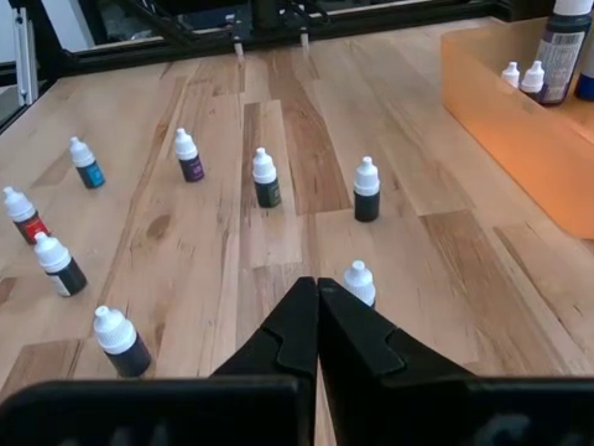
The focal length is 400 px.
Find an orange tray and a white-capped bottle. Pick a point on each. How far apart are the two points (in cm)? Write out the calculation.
Orange tray: at (564, 146), depth ≈ 24.5 cm
White-capped bottle: at (56, 260), depth ≈ 25.7 cm
Offset in the image plane ≈ 32.6 cm
Depth offset = 25.7 − 24.5 = 1.2 cm
Distance = √(offset in the image plane² + depth offset²) = √(32.6² + 1.2²) = 32.6 cm
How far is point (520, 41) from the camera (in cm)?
39.6
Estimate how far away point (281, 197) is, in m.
0.332
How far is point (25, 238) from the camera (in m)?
0.321
